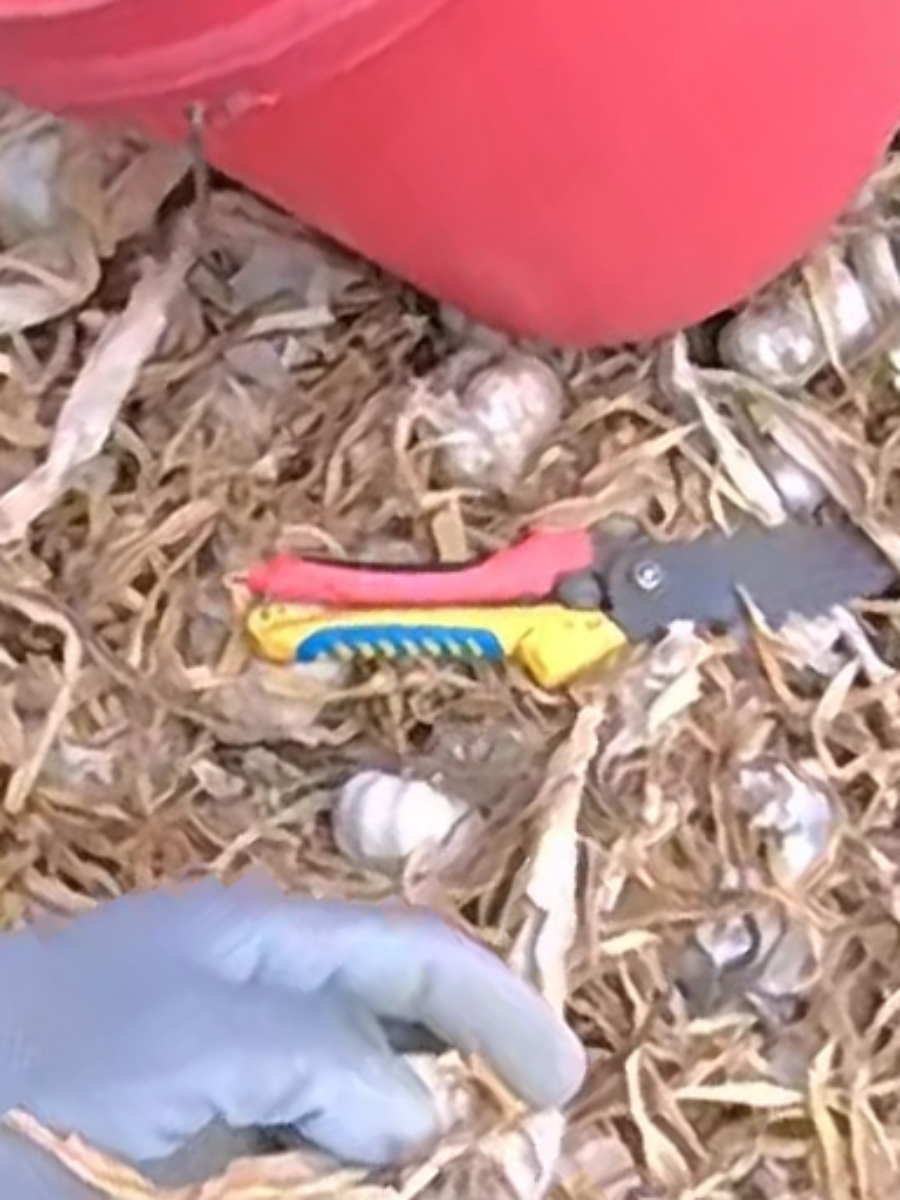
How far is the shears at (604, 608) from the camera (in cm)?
52.0
